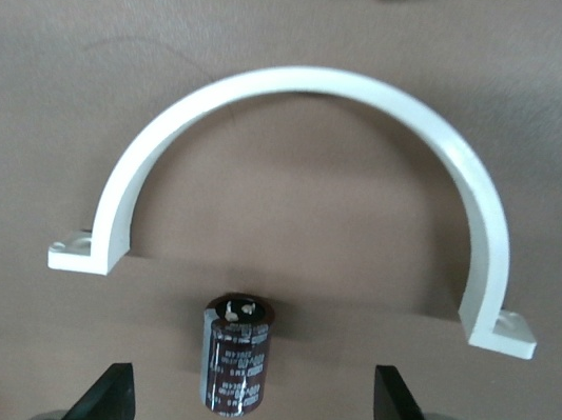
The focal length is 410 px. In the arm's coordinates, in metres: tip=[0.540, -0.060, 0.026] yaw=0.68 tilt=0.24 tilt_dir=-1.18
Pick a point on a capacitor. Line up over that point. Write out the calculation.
Capacitor: pixel (236, 358)
Where the gripper would land: (256, 373)
Gap right in the picture ~ -0.008 m
Gap up in the picture ~ 0.009 m
Picture right, in the arm's axes = (cos(yaw), sin(yaw)) = (cos(0.68), sin(0.68)) = (0.778, 0.629)
Picture up, in the arm's axes = (-sin(yaw), cos(yaw)) = (-0.629, 0.778)
Move = gap right * picture right + gap up * picture up = -0.008 * (0.778, 0.629) + 0.009 * (-0.629, 0.778) = (-0.012, 0.002) m
Goal = tip + move = (0.540, -0.060) + (-0.012, 0.002) = (0.528, -0.058) m
Distance to move = sqrt((-0.012)**2 + 0.002**2) = 0.012 m
Lined up to begin with (within 0.02 m)? 0.012 < 0.02, so yes
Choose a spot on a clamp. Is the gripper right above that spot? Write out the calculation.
Clamp: pixel (297, 81)
Where the gripper would land: (256, 373)
Gap right in the picture ~ 0.018 m
Gap up in the picture ~ 0.116 m
Picture right, in the arm's axes = (cos(yaw), sin(yaw)) = (cos(0.68), sin(0.68)) = (0.778, 0.629)
Picture up, in the arm's axes = (-sin(yaw), cos(yaw)) = (-0.629, 0.778)
Move = gap right * picture right + gap up * picture up = 0.018 * (0.778, 0.629) + 0.116 * (-0.629, 0.778) = (-0.059, 0.102) m
Goal = tip + move = (0.540, -0.060) + (-0.059, 0.102) = (0.481, 0.042) m
Distance to move = sqrt((-0.059)**2 + 0.102**2) = 0.118 m
Lined up (within 0.02 m)? 0.118 >= 0.02, so no
